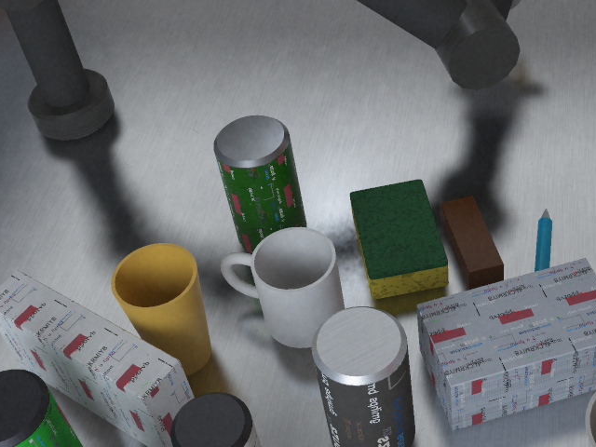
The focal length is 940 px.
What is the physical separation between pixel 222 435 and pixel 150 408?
10.7cm

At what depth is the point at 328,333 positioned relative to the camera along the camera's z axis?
650 millimetres

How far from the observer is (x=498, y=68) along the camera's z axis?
0.857 m

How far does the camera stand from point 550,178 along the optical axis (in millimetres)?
890

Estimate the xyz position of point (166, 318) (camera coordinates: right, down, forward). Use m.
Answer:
(-0.101, 0.072, 0.723)

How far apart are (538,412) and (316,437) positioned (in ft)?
0.569

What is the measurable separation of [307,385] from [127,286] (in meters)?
0.167

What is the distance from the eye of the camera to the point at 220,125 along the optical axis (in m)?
1.011

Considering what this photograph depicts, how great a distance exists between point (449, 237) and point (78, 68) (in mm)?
437

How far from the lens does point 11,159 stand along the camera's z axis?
1.020m

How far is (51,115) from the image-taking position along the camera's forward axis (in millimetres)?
1006

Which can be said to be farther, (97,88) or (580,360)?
(97,88)

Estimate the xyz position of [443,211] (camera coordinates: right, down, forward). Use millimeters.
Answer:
(132, -11, 848)

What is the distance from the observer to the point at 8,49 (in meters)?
1.166

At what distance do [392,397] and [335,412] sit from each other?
4.4 centimetres

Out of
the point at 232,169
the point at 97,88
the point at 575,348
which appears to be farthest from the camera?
the point at 97,88

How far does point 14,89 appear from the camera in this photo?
43.58 inches

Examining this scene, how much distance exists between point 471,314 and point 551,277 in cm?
7.2

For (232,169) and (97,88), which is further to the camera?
(97,88)

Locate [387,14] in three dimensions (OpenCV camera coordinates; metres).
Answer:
(0.082, -0.190, 0.853)

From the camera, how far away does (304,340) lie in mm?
788

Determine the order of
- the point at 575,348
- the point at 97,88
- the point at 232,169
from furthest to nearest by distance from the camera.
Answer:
1. the point at 97,88
2. the point at 232,169
3. the point at 575,348
